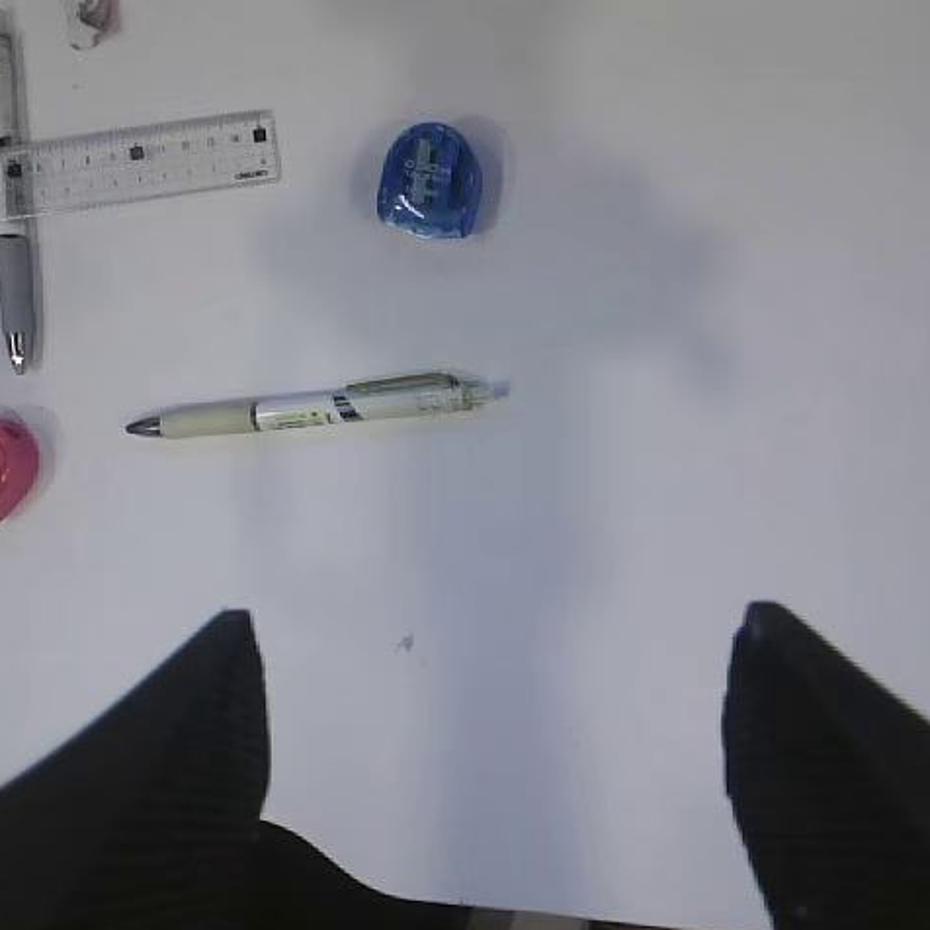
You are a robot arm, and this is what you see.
the blue sharpener relative to the jaws, all three axes please
Give it in centimeters. No need to be exact. Leave out the unit. Count left and up and forward as positive. 2, 1, 26
Left or right of the claw is the ruler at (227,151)? left
How much further along its pointing direction must the tool tip go to reach the level of the ruler? Give it in centimeters. No need to be exact. Leave out the unit. 30
Is the pen at (430,391) inside 20 cm of the manipulator's finger tips? Write 1 for yes and 0 for no. 0
